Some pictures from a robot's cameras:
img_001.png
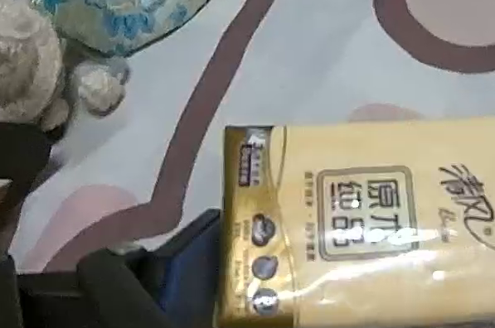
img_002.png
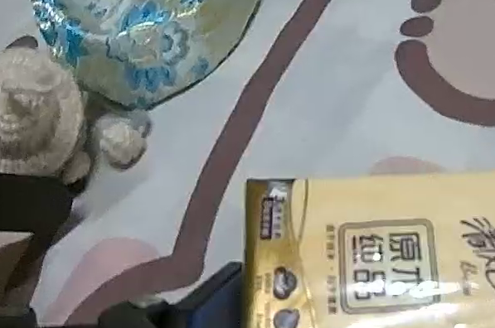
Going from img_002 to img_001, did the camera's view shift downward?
yes
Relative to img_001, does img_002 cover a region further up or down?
up
